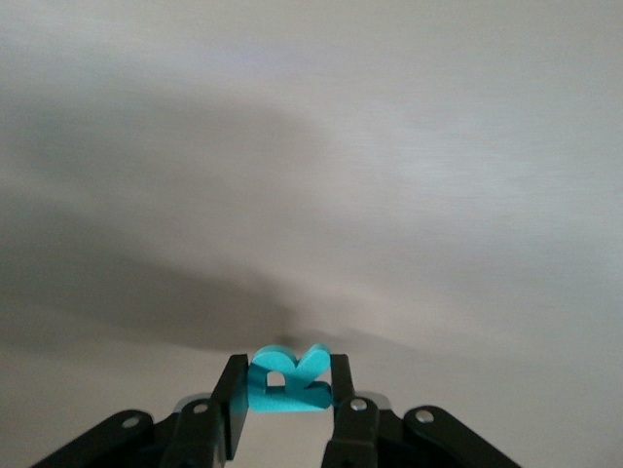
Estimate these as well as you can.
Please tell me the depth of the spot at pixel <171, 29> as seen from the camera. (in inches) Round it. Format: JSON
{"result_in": 6}

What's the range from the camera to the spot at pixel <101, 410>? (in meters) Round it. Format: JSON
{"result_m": 0.20}

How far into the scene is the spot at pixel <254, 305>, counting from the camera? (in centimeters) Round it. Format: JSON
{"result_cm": 19}

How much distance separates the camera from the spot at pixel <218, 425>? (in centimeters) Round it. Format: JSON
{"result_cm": 11}

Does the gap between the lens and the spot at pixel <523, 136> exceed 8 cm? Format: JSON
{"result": true}

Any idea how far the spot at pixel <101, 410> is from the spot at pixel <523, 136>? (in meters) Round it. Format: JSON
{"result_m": 0.25}

